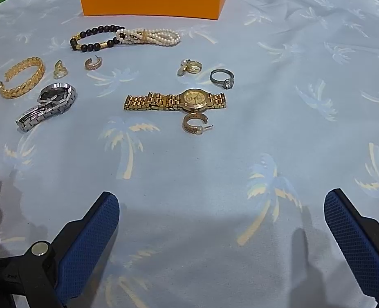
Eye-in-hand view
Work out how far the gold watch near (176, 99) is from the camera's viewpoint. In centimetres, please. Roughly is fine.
19 centimetres
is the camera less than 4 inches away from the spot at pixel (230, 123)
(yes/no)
no
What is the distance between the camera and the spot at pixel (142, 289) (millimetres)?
114 millimetres
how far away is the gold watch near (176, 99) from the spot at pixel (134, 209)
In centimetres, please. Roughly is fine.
9 centimetres
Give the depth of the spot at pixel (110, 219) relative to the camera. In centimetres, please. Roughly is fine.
11 centimetres
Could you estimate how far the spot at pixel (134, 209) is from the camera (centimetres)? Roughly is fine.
14 centimetres
